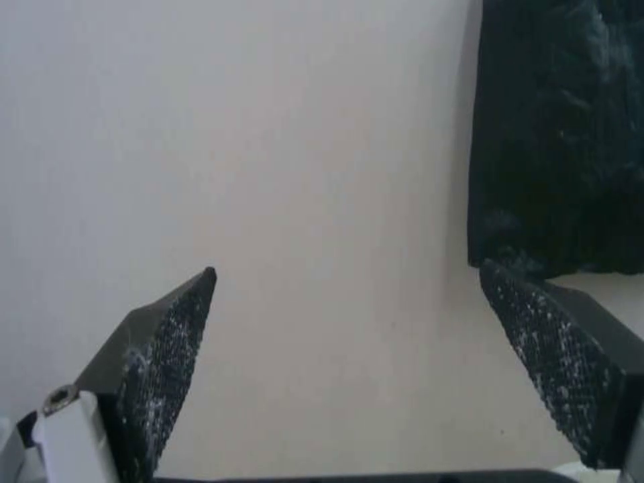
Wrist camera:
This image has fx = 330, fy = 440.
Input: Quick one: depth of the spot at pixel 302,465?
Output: Somewhere near 656 mm.
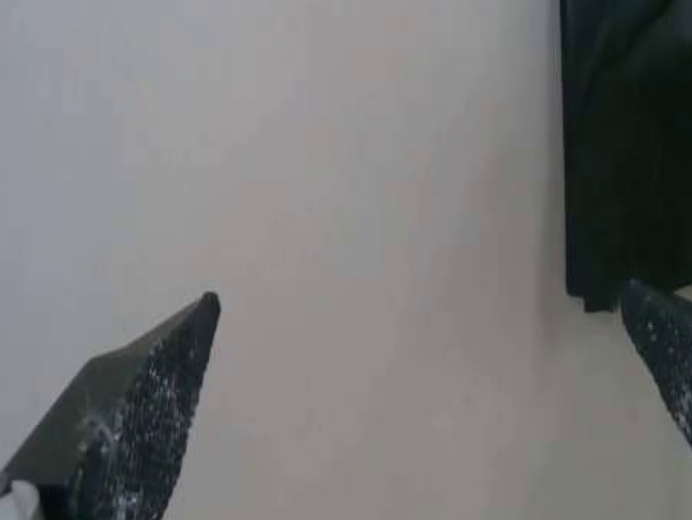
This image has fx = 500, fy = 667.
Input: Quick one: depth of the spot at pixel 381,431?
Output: Somewhere near 575 mm.
